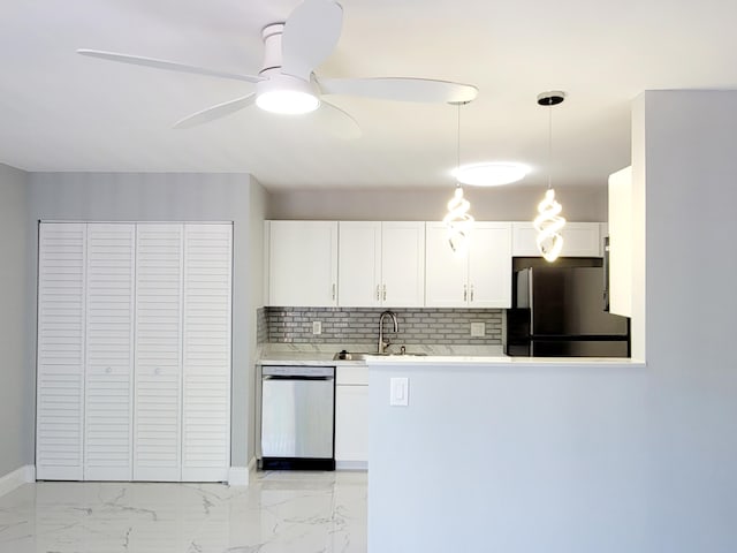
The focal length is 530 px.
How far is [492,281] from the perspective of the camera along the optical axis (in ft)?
14.9

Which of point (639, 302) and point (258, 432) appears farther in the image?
point (258, 432)

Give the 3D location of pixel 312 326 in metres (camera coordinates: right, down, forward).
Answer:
(-0.52, 0.47, 4.95)

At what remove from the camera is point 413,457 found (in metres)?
2.33

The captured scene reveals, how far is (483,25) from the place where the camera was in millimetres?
1779

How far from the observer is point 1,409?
375 cm

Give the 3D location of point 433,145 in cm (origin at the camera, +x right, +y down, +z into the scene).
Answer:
(40, -81, 327)

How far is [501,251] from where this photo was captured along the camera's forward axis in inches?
179

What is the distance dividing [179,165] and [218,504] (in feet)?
7.87

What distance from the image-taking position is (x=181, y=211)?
13.3ft

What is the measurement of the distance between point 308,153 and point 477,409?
6.72 ft

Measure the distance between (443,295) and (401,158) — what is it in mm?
1427

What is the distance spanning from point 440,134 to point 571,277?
61.5 inches

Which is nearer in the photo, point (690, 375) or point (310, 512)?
point (690, 375)

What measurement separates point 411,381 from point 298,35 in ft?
4.90

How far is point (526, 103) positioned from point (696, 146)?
759 mm

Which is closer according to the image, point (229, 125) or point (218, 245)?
point (229, 125)

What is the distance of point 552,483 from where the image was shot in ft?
7.54

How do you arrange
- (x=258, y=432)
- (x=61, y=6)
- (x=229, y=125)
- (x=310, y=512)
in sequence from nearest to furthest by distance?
1. (x=61, y=6)
2. (x=229, y=125)
3. (x=310, y=512)
4. (x=258, y=432)

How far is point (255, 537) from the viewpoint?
3135 millimetres

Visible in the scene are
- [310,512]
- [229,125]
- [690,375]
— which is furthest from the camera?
[310,512]

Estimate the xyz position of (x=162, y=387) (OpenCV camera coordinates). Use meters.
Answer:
(-1.56, 0.84, 4.01)

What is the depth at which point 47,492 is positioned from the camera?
3.81m
